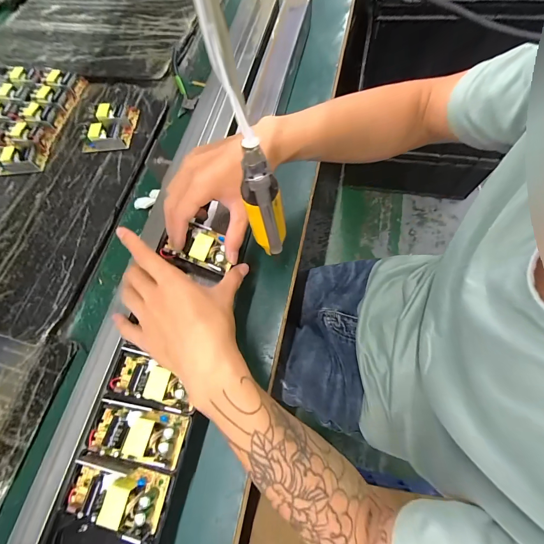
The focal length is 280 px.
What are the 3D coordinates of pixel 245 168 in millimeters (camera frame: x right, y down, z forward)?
(-21, -81, 220)

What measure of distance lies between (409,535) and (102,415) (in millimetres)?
278

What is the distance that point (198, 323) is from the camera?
24.6cm

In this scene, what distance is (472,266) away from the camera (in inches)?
10.73

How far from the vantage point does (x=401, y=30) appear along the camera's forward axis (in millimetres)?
690

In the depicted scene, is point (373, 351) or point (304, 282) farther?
point (304, 282)

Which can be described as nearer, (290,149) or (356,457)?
(290,149)

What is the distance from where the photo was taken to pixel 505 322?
0.685 ft

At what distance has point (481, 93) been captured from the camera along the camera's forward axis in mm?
272

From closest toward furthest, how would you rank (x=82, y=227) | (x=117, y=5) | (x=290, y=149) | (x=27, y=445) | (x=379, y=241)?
(x=290, y=149)
(x=27, y=445)
(x=82, y=227)
(x=117, y=5)
(x=379, y=241)

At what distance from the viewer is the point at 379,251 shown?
1167 millimetres

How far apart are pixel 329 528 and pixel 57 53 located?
0.885m

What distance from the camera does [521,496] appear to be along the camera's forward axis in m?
0.158

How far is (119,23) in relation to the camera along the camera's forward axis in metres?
0.604

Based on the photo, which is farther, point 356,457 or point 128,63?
point 356,457

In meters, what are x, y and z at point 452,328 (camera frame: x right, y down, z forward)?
(0.185, 0.058, 0.295)

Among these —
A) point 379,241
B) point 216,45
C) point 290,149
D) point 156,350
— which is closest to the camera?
point 216,45

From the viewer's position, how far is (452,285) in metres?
0.310

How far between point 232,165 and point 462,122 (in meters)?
0.236

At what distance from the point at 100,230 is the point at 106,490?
33.7cm

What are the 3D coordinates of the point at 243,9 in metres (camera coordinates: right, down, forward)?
(-0.052, -0.474, 0.506)

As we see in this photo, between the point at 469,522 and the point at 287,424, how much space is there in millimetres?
132

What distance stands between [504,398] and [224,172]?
0.279 metres
